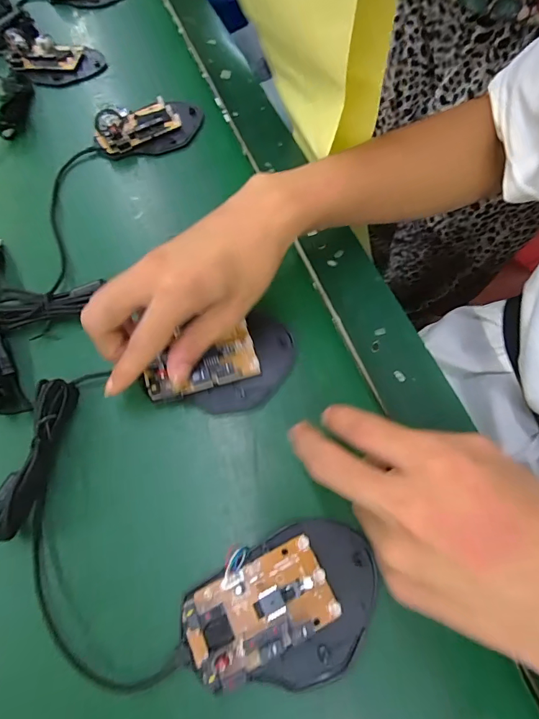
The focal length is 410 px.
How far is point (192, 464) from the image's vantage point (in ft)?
0.88

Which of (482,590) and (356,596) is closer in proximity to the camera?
(482,590)

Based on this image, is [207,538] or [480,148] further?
[480,148]

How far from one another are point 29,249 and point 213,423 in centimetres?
23.0

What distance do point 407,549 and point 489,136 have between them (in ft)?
0.99

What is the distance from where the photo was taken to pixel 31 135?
41.8 cm

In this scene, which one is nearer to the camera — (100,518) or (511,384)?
(100,518)

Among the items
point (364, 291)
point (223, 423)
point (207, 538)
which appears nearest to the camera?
point (207, 538)

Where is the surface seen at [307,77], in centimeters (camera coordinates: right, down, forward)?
(2.7, -19.8, 28.1)

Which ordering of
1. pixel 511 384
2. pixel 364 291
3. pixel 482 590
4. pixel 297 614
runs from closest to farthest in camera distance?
1. pixel 482 590
2. pixel 297 614
3. pixel 364 291
4. pixel 511 384

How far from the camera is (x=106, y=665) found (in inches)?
8.62

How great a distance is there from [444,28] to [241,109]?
216 millimetres

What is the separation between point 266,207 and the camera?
0.26 meters

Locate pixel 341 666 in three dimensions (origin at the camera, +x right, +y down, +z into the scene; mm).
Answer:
(38, 161, 219)

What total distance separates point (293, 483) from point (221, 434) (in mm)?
57

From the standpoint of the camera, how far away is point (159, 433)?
10.98 inches

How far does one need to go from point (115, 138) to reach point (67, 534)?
34.6 cm

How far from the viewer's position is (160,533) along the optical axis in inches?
9.87

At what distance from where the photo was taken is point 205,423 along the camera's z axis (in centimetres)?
28.0

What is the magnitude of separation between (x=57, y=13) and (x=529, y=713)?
2.693 ft

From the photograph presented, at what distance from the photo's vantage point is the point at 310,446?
8.73 inches

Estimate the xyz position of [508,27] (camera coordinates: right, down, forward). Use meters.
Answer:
(0.208, -0.288, 0.345)

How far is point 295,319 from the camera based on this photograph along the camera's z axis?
0.32m
